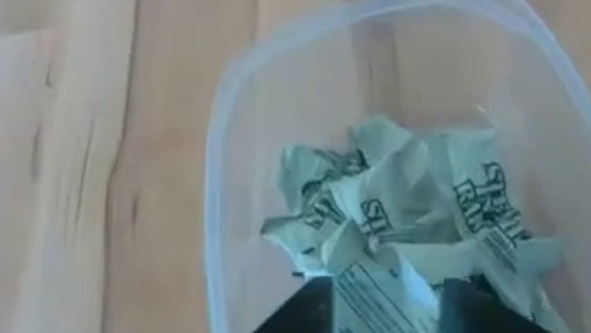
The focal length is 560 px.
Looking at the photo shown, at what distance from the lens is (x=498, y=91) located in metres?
0.184

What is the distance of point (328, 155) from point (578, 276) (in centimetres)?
8.2

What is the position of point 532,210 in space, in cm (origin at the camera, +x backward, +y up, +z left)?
(-16.4, -1.3, -7.2)

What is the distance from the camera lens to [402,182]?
14.7 cm

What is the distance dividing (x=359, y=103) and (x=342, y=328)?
0.098 metres

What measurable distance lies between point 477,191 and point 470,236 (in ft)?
0.038

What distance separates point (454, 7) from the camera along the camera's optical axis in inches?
7.99

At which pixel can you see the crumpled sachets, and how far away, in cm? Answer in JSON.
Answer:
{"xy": [428, 208], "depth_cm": 14.1}

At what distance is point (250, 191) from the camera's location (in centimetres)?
19.6

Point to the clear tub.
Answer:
(233, 217)

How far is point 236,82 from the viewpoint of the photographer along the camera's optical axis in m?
0.218

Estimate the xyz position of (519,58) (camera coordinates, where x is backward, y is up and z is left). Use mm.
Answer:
(-187, 37, -76)

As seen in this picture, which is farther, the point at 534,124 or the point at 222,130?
the point at 222,130

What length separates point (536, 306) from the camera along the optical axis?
14.0 cm

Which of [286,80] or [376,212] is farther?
[286,80]

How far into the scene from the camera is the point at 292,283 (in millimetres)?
177

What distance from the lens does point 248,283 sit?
0.599ft

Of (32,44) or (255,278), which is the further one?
(32,44)
